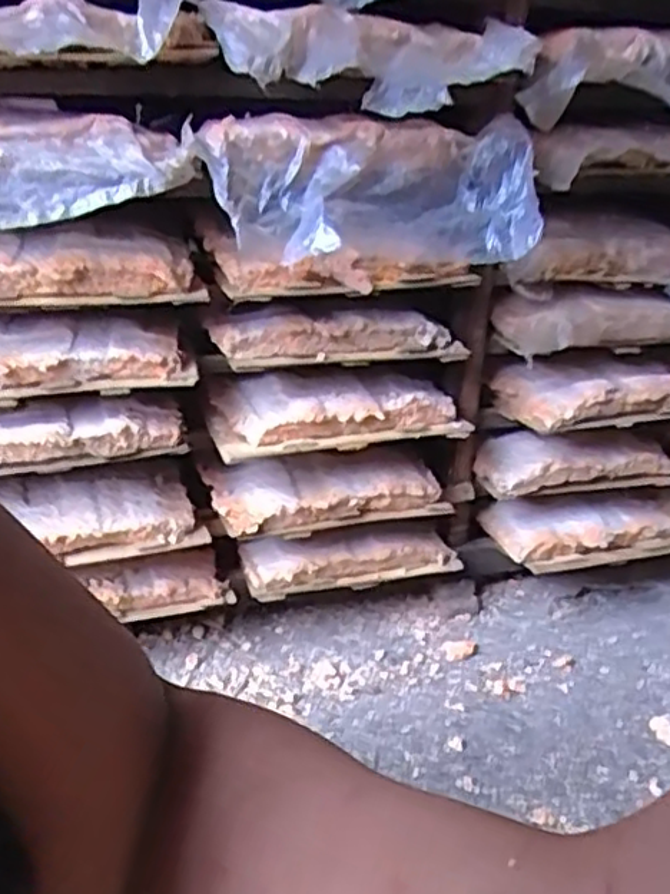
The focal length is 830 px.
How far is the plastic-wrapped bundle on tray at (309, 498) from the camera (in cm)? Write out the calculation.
Edges: (212, 503), (439, 482)
Real size ≈ 24.9 cm
Apparent size = √((439 - 212)² + (503 - 482)²) = 228 px
Depth = focal length · real size / apparent size = 830 · 24.9 / 228 = 90.6 cm
